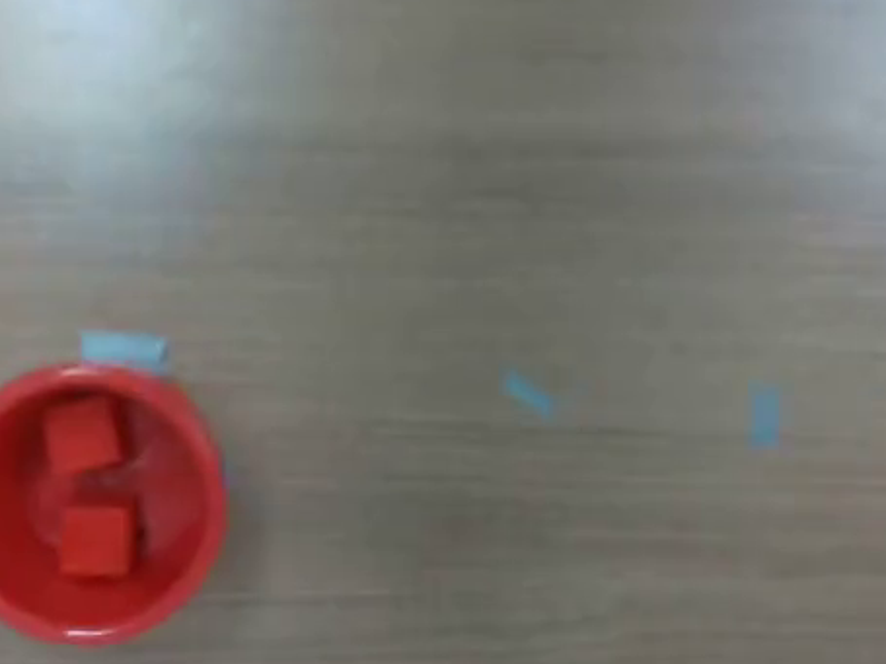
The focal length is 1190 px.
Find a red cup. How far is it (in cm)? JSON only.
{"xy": [37, 466], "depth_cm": 46.0}
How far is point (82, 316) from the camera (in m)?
0.463
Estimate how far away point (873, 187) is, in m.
0.464
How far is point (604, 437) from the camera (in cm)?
47.2
